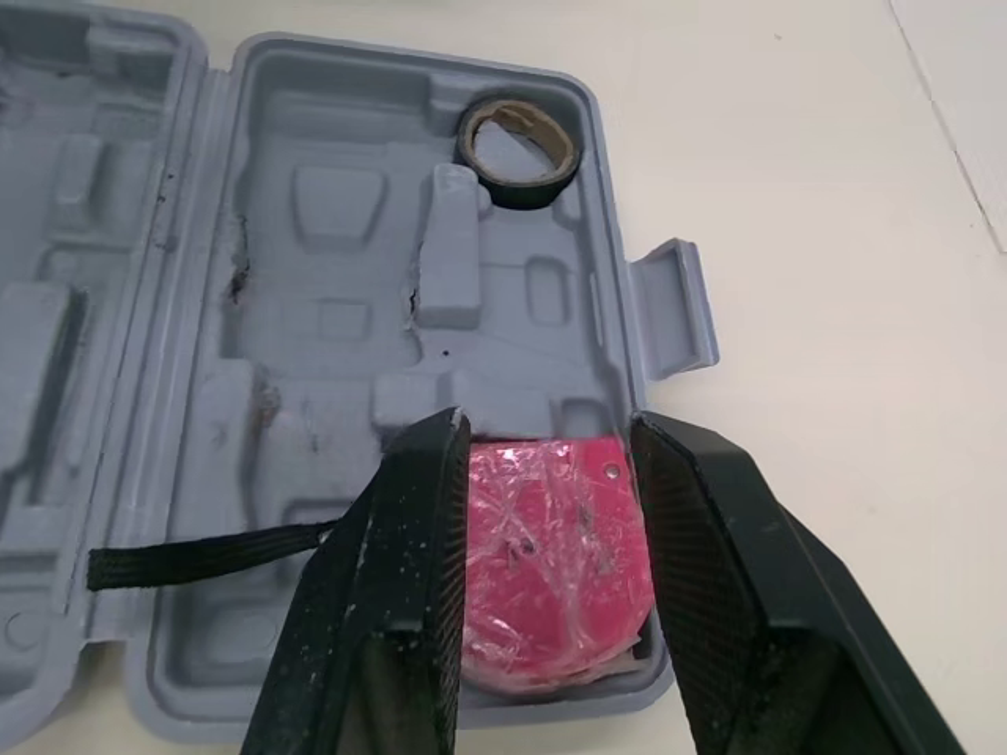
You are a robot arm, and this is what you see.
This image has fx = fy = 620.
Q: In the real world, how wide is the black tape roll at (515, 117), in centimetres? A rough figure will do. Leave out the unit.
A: 4
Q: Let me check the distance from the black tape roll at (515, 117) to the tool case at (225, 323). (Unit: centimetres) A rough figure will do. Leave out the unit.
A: 12
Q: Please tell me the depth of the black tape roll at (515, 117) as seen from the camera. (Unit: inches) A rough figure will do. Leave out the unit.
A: 8
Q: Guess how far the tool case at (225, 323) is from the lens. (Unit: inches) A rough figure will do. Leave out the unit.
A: 6
